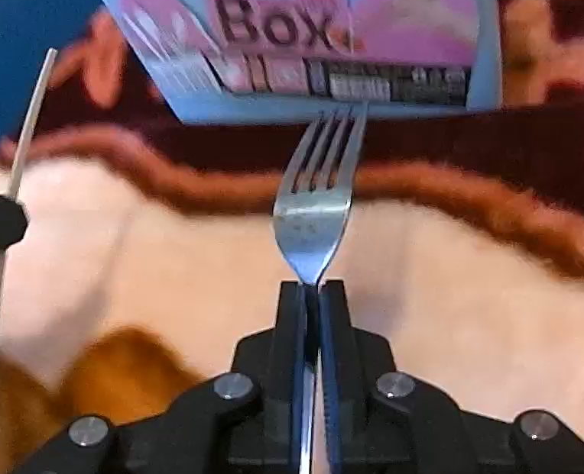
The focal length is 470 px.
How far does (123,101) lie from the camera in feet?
1.024

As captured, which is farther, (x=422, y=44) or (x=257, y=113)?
(x=257, y=113)

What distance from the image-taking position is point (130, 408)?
173 mm

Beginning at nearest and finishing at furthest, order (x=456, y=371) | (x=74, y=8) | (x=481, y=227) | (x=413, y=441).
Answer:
(x=413, y=441) < (x=456, y=371) < (x=481, y=227) < (x=74, y=8)

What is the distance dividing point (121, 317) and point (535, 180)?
181mm

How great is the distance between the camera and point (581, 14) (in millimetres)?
192

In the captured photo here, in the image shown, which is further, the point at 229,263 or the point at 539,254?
the point at 229,263

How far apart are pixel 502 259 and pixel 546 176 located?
39mm

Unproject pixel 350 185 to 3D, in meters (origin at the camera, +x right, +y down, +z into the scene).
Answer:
(0.016, -0.014, 0.125)

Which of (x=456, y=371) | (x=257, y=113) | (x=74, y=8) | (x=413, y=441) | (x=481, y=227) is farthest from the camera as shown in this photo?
(x=74, y=8)

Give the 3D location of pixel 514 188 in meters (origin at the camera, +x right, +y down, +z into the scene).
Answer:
(0.083, -0.016, 0.160)

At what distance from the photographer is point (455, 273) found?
0.153 m

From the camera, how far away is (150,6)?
19.1 centimetres

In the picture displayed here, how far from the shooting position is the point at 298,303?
0.363 feet

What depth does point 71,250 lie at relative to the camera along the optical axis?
9.26 inches

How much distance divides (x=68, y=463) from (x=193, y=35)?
188 mm

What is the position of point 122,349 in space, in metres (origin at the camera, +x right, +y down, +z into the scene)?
(-0.073, 0.050, 0.190)

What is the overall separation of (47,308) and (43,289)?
0.014m

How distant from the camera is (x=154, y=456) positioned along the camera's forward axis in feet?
0.216

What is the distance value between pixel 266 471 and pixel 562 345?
104mm

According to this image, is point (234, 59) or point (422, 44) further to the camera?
point (234, 59)

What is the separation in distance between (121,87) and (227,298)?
0.216 m

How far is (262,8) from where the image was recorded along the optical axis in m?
0.174
